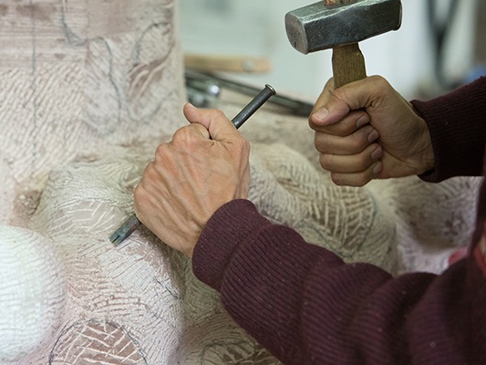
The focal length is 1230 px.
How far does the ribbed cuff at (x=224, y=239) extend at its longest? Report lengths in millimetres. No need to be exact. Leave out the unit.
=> 86
